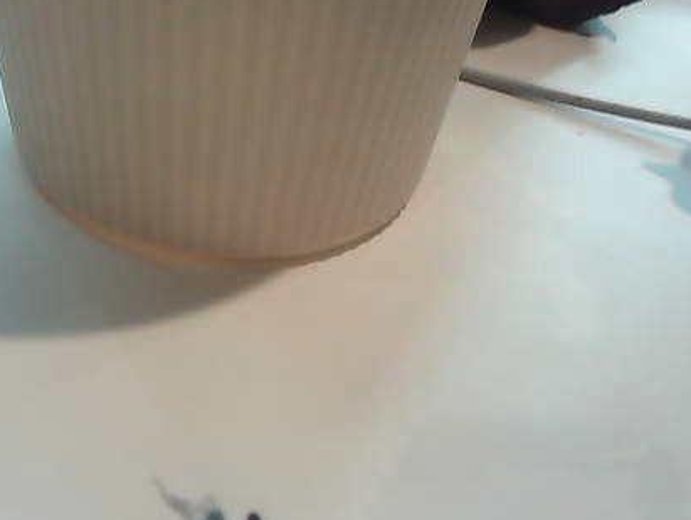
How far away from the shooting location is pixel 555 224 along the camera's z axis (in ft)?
1.176

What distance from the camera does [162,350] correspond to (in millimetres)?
262

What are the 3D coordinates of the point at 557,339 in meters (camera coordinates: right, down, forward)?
(0.081, 0.030, 0.300)

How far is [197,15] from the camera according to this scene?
0.225 m

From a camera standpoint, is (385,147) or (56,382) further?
(385,147)

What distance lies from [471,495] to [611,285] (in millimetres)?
133

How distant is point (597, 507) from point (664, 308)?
0.112 metres

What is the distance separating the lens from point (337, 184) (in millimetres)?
286

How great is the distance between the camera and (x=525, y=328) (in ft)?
0.988

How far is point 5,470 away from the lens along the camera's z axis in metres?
0.219

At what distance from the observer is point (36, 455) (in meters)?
0.224

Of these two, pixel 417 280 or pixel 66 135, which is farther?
pixel 417 280

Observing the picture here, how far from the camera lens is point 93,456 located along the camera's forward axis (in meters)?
0.226

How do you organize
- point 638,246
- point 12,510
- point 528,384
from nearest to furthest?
1. point 12,510
2. point 528,384
3. point 638,246

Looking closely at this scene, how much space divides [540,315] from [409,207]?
0.257ft

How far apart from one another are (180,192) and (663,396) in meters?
0.190

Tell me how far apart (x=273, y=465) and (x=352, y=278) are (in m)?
0.094

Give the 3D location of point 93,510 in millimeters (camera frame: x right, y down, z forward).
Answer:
(-71, 70, 214)

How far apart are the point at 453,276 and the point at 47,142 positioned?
6.66 inches

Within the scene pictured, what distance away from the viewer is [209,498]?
0.223 metres

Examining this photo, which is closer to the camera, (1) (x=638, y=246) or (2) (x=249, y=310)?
(2) (x=249, y=310)

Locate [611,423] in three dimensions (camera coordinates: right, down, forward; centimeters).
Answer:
(9.2, 5.6, 27.2)

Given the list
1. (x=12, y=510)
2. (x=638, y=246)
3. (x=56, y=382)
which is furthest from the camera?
(x=638, y=246)
